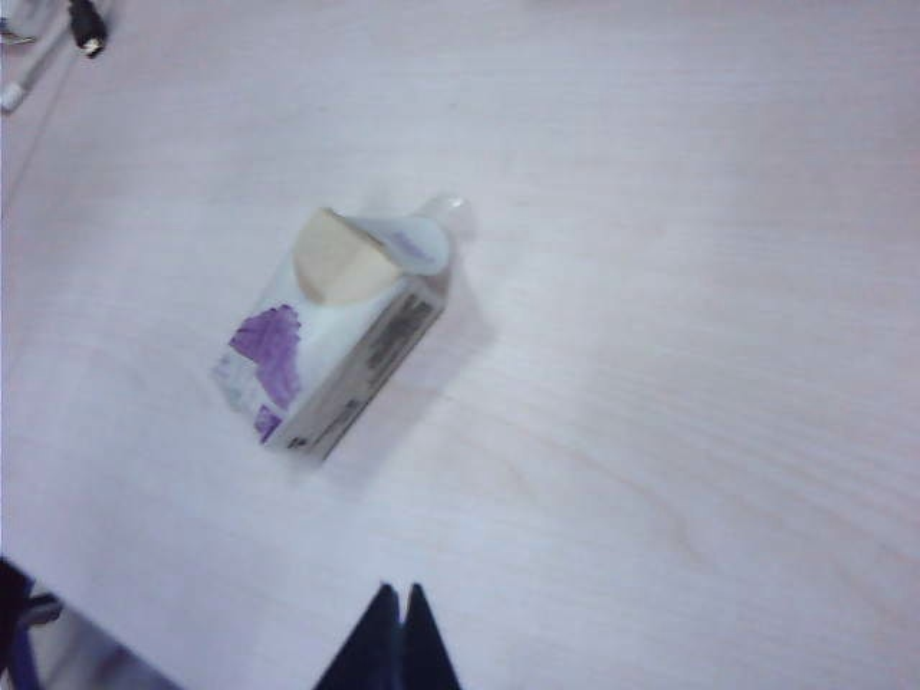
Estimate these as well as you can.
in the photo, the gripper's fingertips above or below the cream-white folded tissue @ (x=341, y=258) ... below
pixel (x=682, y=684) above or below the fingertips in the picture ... below
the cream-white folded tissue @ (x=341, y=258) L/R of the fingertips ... left
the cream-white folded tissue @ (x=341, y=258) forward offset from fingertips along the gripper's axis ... 138mm
